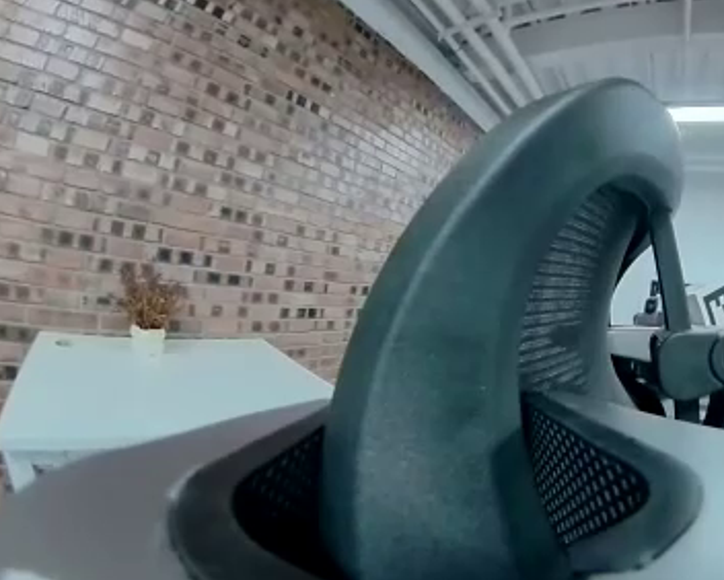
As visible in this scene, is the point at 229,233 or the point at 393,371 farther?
the point at 229,233

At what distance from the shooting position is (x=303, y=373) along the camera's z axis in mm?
1046

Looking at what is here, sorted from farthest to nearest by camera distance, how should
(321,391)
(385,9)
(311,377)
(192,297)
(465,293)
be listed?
(385,9) → (192,297) → (311,377) → (321,391) → (465,293)

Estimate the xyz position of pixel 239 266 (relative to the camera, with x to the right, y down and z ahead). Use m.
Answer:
(-0.476, -0.085, 1.217)

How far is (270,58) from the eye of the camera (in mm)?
1089

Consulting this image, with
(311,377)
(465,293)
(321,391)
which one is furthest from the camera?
(311,377)

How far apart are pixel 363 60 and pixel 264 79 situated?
584mm

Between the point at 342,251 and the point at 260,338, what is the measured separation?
0.545 meters

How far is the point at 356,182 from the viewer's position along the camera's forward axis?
1507mm

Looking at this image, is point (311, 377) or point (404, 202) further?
point (404, 202)

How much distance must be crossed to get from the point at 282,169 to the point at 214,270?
1.579 feet

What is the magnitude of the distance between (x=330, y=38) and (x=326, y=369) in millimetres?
1610

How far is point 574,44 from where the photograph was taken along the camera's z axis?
52.38 inches

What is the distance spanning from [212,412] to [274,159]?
95.0 cm

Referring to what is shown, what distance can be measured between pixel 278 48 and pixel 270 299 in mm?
1050

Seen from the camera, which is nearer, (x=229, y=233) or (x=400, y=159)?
(x=229, y=233)

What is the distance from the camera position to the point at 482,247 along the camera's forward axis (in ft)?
0.209

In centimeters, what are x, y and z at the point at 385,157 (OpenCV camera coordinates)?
(10.9, -72.3, 160.3)

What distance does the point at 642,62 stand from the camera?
1349 mm

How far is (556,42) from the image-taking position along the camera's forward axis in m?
1.420

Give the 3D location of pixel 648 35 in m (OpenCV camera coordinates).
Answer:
(1.629, -1.527, 0.958)

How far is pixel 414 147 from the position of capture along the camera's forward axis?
173.0 cm

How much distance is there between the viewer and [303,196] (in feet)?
4.395
